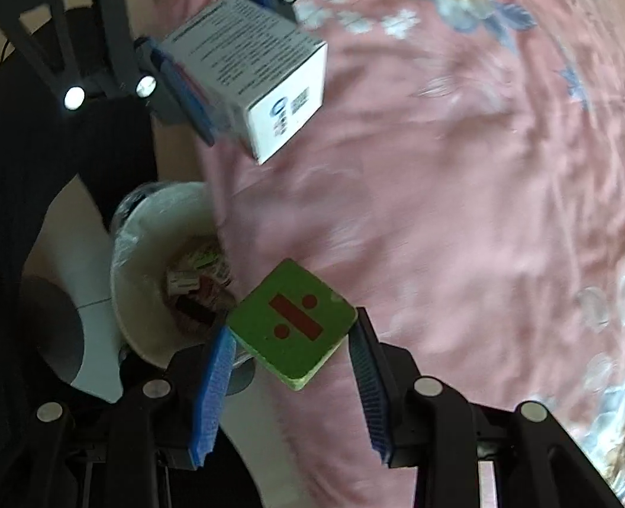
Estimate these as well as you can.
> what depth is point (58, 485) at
about 4.4 cm
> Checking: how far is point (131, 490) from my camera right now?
about 4.5 cm
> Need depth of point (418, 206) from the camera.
about 23.7 cm
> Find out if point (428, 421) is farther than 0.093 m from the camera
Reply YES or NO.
NO
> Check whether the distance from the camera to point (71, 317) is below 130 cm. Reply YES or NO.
YES
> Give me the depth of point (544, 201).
about 28.4 cm
